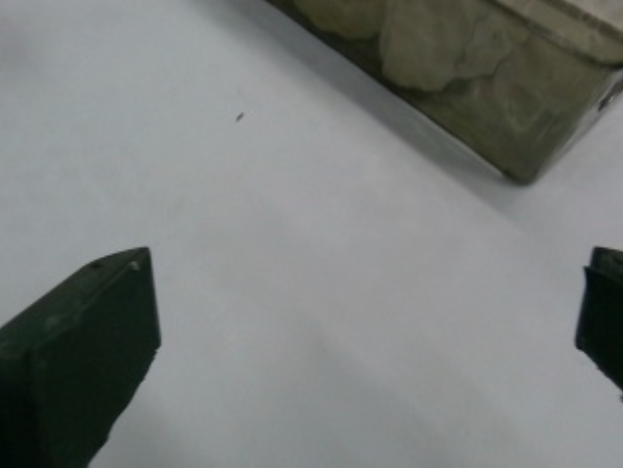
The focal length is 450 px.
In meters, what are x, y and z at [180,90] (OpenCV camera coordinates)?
(-0.073, -0.081, 0.254)

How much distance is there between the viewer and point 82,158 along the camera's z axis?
9.15 inches

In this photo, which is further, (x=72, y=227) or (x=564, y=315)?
(x=72, y=227)

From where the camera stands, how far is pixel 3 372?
5.8 cm

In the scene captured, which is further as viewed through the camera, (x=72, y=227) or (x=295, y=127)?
(x=295, y=127)

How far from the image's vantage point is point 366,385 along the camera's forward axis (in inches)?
6.89

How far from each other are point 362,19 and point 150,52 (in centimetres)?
13.0

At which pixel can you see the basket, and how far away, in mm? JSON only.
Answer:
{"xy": [552, 125], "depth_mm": 179}

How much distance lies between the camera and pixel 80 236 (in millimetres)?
210

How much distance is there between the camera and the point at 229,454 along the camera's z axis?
16.4 cm

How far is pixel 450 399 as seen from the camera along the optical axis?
17.2 cm

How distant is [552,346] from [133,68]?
0.863 feet

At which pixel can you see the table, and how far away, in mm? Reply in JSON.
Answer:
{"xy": [305, 299], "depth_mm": 193}

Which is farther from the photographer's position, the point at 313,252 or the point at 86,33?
the point at 86,33

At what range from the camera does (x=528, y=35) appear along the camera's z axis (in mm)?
163

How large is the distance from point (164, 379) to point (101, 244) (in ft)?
0.236

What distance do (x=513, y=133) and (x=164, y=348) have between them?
0.178 m

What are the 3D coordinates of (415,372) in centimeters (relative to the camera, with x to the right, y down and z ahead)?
(4.2, 5.6, 17.7)

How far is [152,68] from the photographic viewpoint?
263mm
